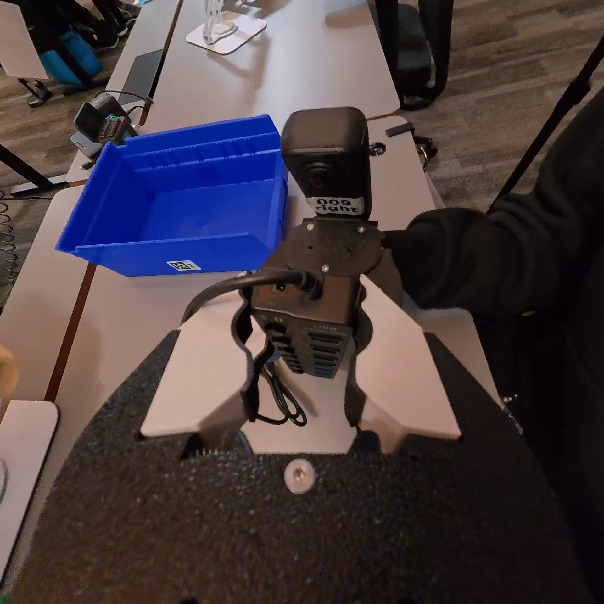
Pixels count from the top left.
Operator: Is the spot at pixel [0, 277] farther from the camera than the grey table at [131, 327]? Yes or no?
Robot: yes
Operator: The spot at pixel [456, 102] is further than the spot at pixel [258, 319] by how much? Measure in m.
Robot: Close to 1.360 m.
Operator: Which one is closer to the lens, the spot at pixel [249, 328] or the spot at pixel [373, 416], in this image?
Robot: That's the spot at pixel [373, 416].
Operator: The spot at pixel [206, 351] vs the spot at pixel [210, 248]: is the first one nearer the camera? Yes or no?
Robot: yes
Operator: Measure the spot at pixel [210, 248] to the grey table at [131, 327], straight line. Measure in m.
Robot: Roughly 0.196 m in a straight line.
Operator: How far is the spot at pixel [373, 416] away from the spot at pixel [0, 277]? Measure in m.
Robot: approx 2.429 m
